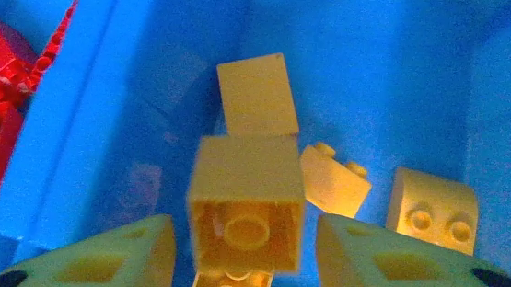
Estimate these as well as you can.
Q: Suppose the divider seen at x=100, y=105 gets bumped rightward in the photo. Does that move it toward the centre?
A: yes
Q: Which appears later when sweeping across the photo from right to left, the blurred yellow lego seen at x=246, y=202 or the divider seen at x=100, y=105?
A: the divider
